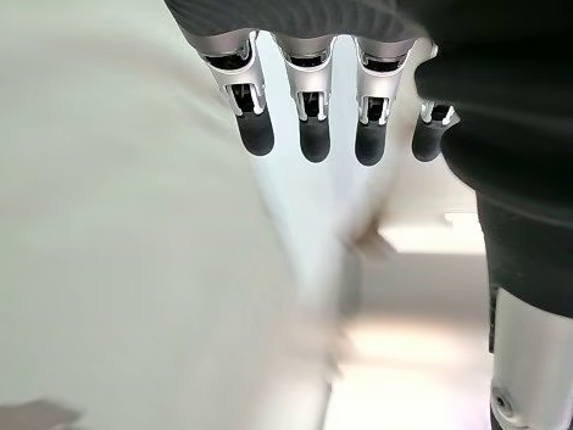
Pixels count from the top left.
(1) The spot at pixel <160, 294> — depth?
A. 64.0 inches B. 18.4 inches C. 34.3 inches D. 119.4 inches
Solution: B
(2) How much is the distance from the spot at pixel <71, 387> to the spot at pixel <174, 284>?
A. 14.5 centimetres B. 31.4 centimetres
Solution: A
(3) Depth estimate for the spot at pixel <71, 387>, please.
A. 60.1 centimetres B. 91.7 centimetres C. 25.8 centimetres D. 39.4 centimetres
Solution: D
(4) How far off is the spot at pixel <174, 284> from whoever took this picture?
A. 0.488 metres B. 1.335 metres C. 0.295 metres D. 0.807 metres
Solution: A
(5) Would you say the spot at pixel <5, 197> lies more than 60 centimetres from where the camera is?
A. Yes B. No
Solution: B
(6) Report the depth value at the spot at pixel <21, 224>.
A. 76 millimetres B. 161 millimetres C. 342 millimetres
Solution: C
